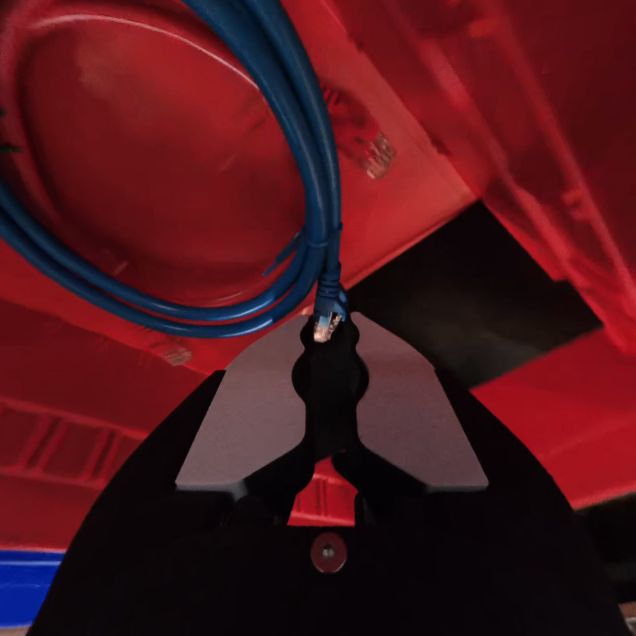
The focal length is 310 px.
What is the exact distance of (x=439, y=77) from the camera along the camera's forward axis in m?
0.08

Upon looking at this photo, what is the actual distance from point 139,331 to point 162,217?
7.5 cm

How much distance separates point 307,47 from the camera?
108mm

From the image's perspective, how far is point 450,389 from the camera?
3.34 inches

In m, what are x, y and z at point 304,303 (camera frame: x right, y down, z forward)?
(-0.007, -0.006, 0.167)

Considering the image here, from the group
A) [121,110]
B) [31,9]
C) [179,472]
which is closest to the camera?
[179,472]

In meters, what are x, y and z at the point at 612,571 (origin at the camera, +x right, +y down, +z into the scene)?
(0.995, 0.863, 0.942)

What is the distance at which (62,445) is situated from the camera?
0.469ft

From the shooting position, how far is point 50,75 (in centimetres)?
10.9

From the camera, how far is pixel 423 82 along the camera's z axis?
0.09m

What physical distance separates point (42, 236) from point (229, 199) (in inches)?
2.71

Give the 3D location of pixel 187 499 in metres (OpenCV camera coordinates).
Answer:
(-0.026, 0.036, 0.060)

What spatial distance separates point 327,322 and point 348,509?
16.7 centimetres

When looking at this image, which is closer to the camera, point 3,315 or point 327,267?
point 327,267

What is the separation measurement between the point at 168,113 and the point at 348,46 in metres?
0.07

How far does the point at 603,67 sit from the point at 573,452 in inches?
7.08

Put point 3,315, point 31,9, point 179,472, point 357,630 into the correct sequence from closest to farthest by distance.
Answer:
point 357,630 → point 179,472 → point 31,9 → point 3,315

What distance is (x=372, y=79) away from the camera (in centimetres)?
11.4

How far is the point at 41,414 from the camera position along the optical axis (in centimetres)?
14.5

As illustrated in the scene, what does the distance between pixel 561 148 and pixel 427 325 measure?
0.09 meters

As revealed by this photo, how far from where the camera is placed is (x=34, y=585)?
259 mm

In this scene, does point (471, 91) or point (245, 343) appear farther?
point (245, 343)

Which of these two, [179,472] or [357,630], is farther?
[179,472]
